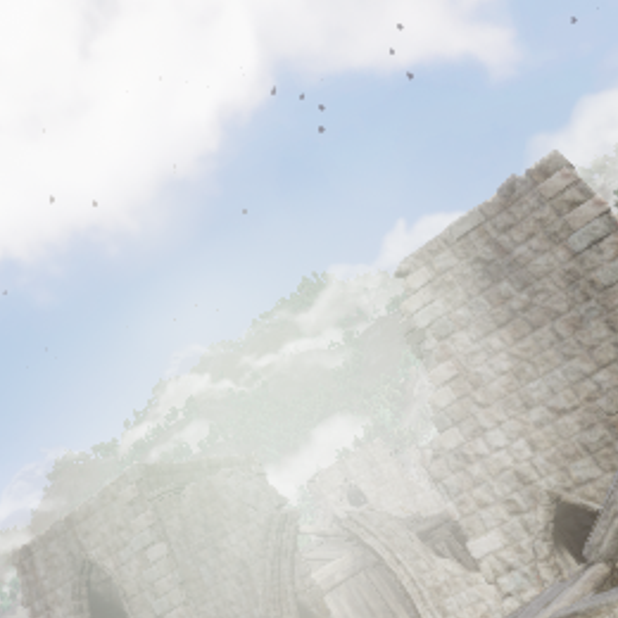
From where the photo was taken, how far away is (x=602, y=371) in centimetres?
1610

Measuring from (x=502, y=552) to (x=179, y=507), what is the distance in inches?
325

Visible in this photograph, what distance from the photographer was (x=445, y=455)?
56.9 ft

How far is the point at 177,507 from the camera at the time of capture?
20.5 meters

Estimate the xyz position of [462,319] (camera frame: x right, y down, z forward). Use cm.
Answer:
(312, 16, 1744)

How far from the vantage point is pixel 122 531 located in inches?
819

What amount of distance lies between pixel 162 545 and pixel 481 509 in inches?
324

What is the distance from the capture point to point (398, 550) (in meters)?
17.5

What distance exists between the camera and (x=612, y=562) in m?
8.81

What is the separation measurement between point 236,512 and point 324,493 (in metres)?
36.5

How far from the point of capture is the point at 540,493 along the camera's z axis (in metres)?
16.3

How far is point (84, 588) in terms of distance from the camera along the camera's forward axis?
2149 cm

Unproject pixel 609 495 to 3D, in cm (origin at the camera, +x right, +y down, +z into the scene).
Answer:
(304, 192, 891)

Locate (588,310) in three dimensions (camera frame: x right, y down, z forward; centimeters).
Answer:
(528, -6, 1631)

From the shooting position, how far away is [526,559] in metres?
16.4

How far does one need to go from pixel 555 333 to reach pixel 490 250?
2156 mm

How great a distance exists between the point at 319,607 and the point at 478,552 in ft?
28.9
